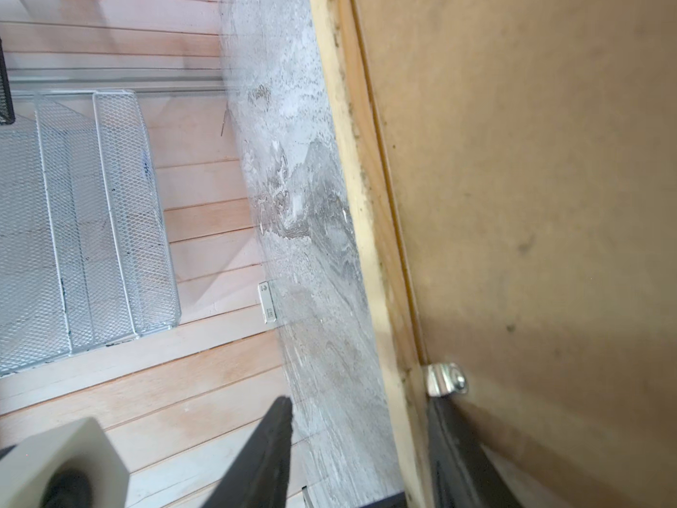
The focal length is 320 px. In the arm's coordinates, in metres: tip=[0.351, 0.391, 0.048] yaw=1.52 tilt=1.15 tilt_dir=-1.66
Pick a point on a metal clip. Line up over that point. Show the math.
Metal clip: at (445, 380)
Spot straight below the gripper: (404, 392)
Error right in the image ≈ 0.007 m
Error up in the image ≈ 0.007 m
Image right, in the arm's axes = (cos(yaw), sin(yaw)) = (cos(1.52), sin(1.52)) = (0.051, 0.999)
Image up, in the arm's axes = (-sin(yaw), cos(yaw)) = (-0.999, 0.051)
Move = error right * image right + error up * image up = 0.007 * (0.051, 0.999) + 0.007 * (-0.999, 0.051) = (-0.007, 0.007) m
New position = tip + move = (0.351, 0.391) + (-0.007, 0.007) = (0.344, 0.398) m
Length of the move = sqrt((-0.007)^2 + 0.007^2) = 0.010 m
Already lined up (within 0.02 m)? 0.010 < 0.02, so yes
